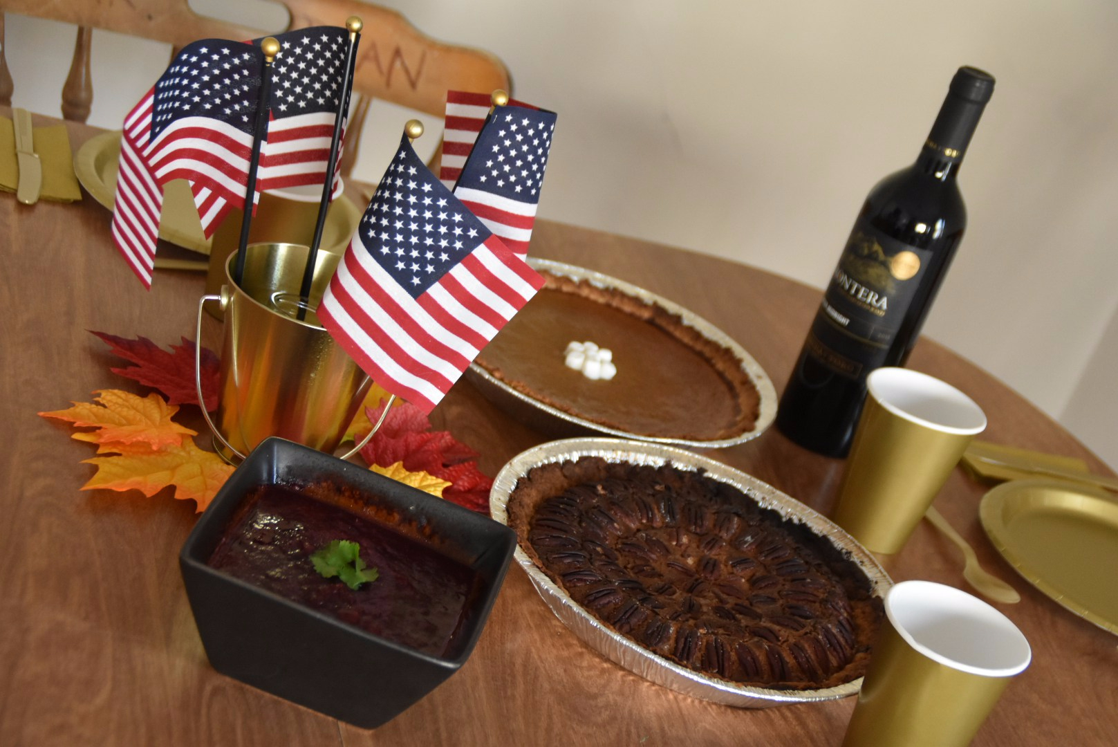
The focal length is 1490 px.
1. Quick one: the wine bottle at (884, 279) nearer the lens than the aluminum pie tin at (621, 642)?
No
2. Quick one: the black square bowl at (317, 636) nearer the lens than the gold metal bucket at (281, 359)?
Yes
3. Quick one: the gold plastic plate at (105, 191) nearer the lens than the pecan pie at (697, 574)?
No
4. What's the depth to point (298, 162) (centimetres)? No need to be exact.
Approximately 90 centimetres
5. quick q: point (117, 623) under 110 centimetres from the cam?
Yes
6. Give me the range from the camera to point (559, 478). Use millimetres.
Approximately 960 millimetres
